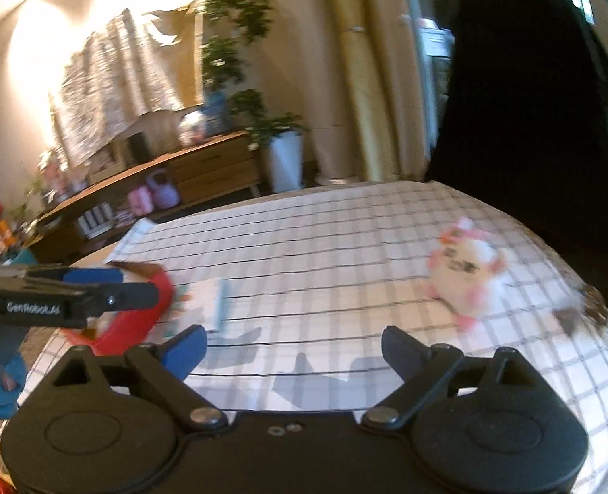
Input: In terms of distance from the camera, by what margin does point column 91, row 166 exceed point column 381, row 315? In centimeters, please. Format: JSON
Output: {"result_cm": 136.1}
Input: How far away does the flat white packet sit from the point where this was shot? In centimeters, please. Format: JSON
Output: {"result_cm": 40.5}
